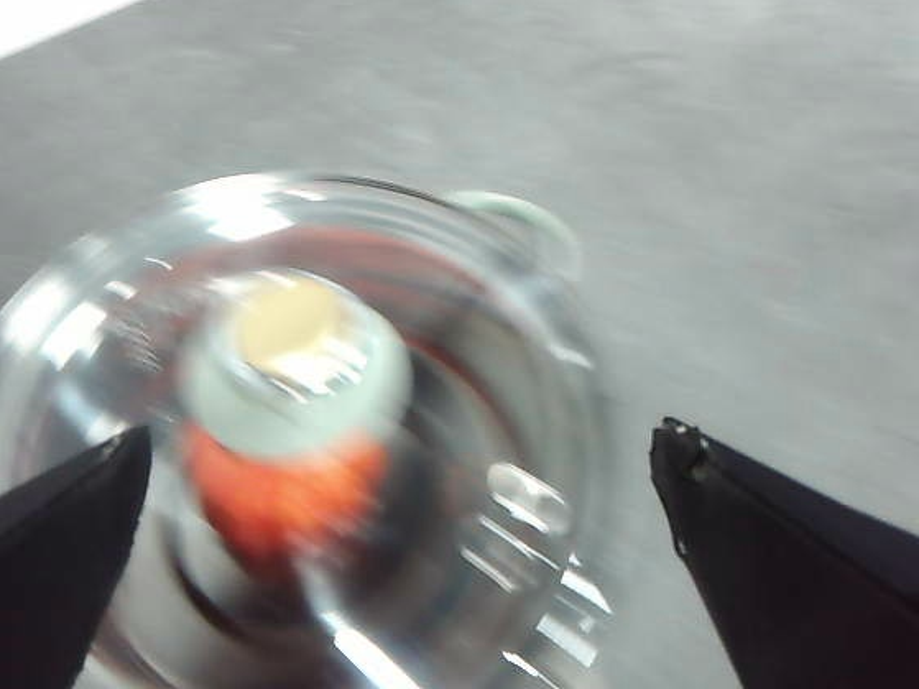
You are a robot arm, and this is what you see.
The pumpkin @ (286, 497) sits 7 in from the gripper's fingertips.
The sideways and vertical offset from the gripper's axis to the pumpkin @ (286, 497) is 2 in left and 4 in down.
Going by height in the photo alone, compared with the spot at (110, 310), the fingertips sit lower.
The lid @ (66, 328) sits 9 in from the gripper's fingertips.
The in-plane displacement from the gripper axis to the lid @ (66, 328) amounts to 5 in left and 2 in down.
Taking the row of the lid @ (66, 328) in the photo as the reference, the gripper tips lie below it.
